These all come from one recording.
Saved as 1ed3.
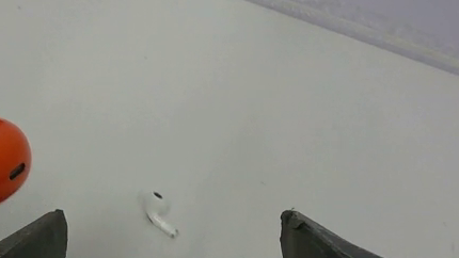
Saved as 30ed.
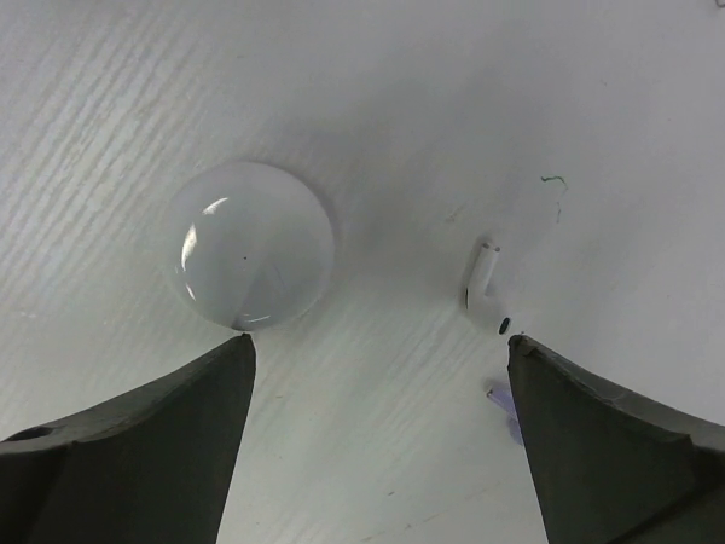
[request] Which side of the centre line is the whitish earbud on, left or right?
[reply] right
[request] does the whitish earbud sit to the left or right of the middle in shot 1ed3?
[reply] left
